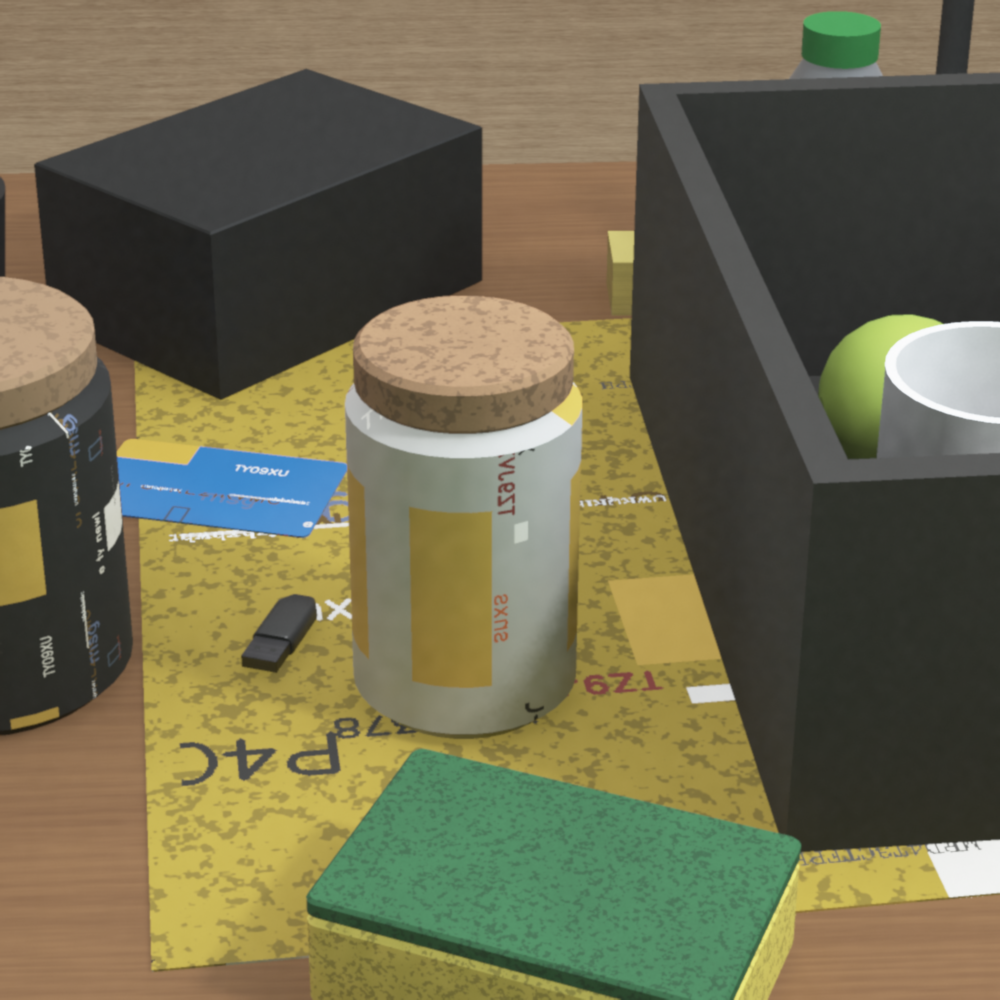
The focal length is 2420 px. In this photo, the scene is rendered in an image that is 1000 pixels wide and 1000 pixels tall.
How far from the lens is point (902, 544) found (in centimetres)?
63.6

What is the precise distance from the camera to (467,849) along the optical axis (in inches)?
24.72

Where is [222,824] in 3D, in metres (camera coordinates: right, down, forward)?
(-0.080, 0.093, 0.694)

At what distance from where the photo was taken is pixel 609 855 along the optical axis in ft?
2.054

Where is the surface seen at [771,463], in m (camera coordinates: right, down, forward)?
(0.076, -0.010, 0.677)

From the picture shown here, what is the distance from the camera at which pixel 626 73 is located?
3.526 m

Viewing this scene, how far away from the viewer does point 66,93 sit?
11.303ft

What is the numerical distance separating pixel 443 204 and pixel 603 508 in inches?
7.43

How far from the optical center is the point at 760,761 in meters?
0.713

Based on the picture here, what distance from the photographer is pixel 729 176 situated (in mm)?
892

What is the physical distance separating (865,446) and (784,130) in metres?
0.134

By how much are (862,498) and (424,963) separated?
0.164 m

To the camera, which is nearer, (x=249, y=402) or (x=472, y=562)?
(x=472, y=562)

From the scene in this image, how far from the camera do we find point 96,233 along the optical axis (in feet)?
3.076

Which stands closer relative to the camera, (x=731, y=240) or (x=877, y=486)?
(x=877, y=486)

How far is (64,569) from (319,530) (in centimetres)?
14.4

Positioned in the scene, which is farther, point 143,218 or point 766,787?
point 143,218
